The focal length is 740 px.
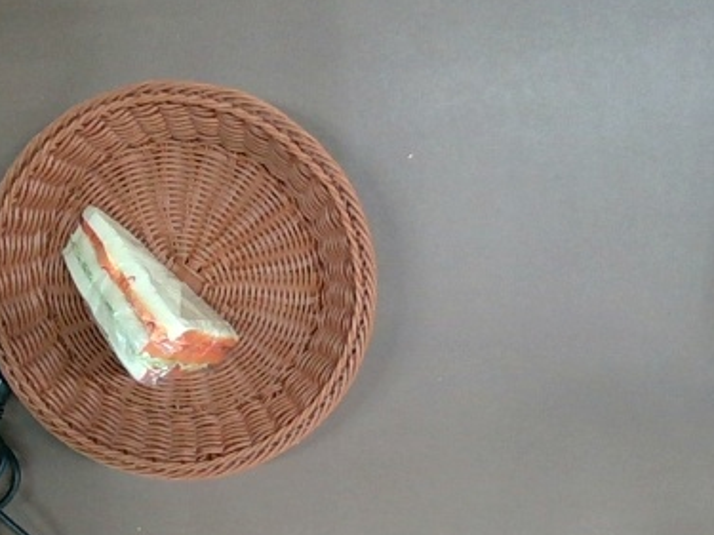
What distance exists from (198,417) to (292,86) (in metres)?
0.268

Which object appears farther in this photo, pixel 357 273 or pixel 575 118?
pixel 575 118

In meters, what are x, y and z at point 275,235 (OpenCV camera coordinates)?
(-0.064, -0.024, 0.570)

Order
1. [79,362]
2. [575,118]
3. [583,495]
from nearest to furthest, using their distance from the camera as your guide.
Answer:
[79,362] → [575,118] → [583,495]

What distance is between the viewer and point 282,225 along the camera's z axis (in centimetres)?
57.0

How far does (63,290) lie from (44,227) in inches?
2.00

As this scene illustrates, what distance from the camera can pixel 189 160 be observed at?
0.558 metres

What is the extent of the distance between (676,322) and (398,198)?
249 millimetres

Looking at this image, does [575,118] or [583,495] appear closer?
[575,118]

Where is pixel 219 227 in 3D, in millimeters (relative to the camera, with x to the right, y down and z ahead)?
(-105, -30, 563)

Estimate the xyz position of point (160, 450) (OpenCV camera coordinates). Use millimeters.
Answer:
(-154, 143, 557)

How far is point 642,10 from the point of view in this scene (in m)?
0.598

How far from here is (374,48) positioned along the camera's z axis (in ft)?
1.903

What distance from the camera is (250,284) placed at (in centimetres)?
57.3

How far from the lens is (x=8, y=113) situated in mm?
555

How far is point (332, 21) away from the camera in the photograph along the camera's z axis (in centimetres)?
57.4

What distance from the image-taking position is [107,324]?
483 millimetres

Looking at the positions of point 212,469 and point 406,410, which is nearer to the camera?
point 212,469

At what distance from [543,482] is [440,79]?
0.342 metres

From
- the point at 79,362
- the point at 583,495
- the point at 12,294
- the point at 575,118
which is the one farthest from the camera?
the point at 583,495

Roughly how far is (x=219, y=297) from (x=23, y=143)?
0.194m

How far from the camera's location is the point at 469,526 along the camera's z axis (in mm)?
635

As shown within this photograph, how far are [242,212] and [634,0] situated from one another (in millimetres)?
328
